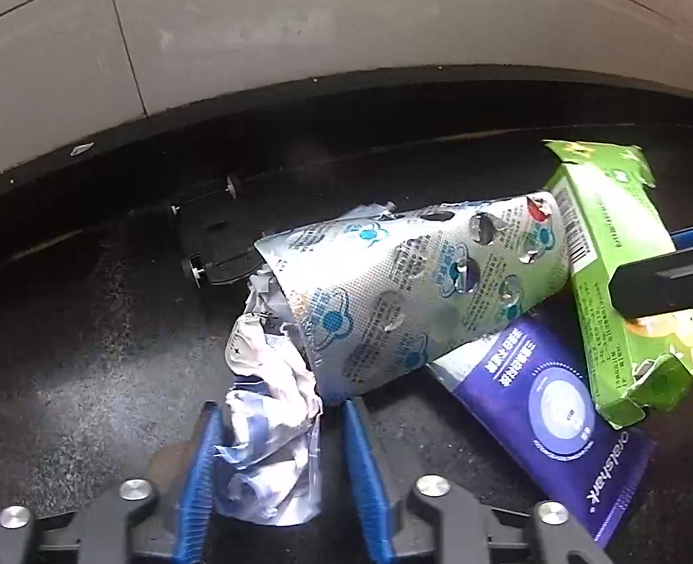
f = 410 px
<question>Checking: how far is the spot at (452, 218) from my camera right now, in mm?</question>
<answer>Approximately 126 mm.</answer>
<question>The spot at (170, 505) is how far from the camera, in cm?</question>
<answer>I'd say 6.7 cm.</answer>
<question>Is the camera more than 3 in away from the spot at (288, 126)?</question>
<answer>yes</answer>
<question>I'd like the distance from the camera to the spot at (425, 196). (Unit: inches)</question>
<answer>Its depth is about 7.7 in.</answer>
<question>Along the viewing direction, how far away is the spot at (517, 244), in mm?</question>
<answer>Around 131 mm.</answer>
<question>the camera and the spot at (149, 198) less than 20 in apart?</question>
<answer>yes</answer>
